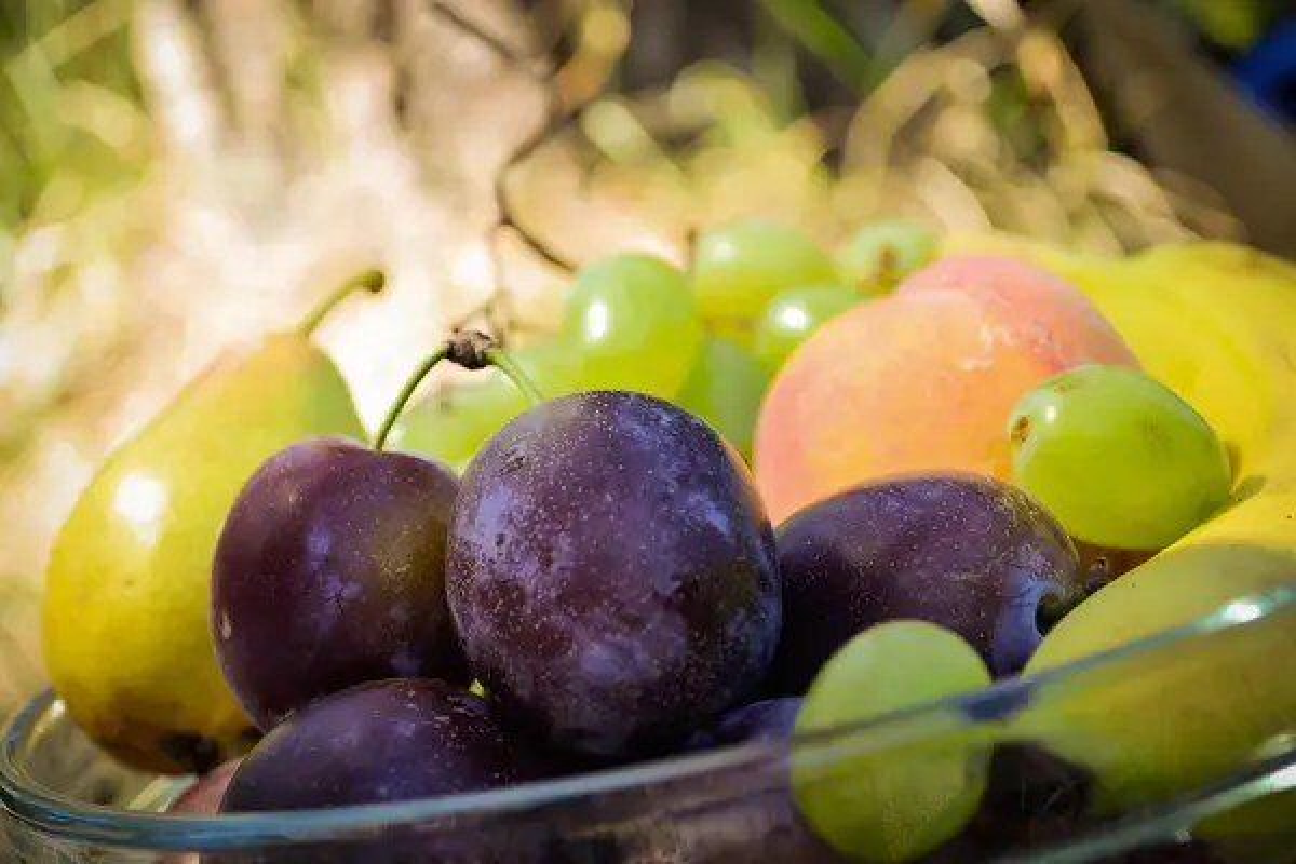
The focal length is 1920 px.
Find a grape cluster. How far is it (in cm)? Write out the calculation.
Location: (681, 327)
Edges: (392, 435), (932, 236)
Size in pixels = √((932 - 392)² + (435 - 236)²) = 576 px
True size ≈ 10.3 cm
Distance = focal length · true size / size in pixels = 1920 · 10.3 / 576 = 34.3 cm
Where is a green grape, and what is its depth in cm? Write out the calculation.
Location: (1117, 456)
Edges: (1011, 413), (1223, 502)
Size in pixels = √((1223 - 1011)² + (502 - 413)²) = 230 px
True size ≈ 3.2 cm
Distance = focal length · true size / size in pixels = 1920 · 3.2 / 230 = 26.7 cm
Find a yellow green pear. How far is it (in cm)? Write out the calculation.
Location: (169, 549)
Edges: (96, 739), (363, 273)
Size in pixels = √((363 - 96)² + (739 - 273)²) = 537 px
True size ≈ 8.1 cm
Distance = focal length · true size / size in pixels = 1920 · 8.1 / 537 = 29.0 cm
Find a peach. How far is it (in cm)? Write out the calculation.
Location: (923, 376)
Edges: (754, 463), (1083, 299)
Size in pixels = √((1083 - 754)² + (463 - 299)²) = 368 px
True size ≈ 5.7 cm
Distance = focal length · true size / size in pixels = 1920 · 5.7 / 368 = 29.7 cm
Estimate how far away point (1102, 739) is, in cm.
19.9
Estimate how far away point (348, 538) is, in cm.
24.2
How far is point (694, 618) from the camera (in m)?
0.217
